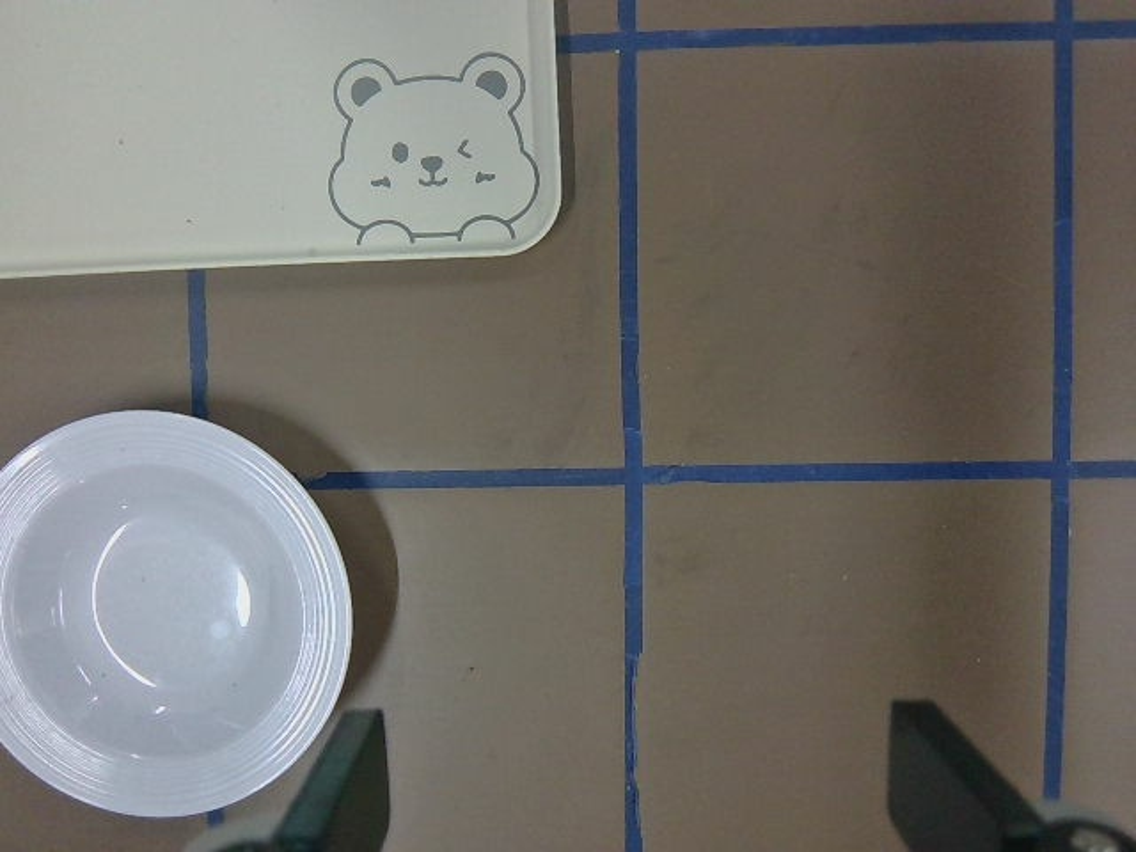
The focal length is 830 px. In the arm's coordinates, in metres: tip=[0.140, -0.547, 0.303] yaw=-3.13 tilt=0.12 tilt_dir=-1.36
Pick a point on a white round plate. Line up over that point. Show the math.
White round plate: at (174, 599)
Spot straight below the gripper: (609, 532)
Error right in the image ~ -0.248 m
Error up in the image ~ -0.032 m
Image right, in the arm's axes = (cos(yaw), sin(yaw)) = (cos(-3.13), sin(-3.13)) = (-1.000, -0.012)
Image up, in the arm's axes = (-sin(yaw), cos(yaw)) = (0.012, -1.000)
Move = error right * image right + error up * image up = -0.248 * (-1.000, -0.012) + (-0.032) * (0.012, -1.000) = (0.248, 0.035) m
Goal = tip + move = (0.140, -0.547) + (0.248, 0.035) = (0.388, -0.512) m
Distance to move = sqrt(0.248**2 + 0.035**2) = 0.250 m
Lined up to begin with (within 0.02 m)? 0.250 >= 0.02, so no
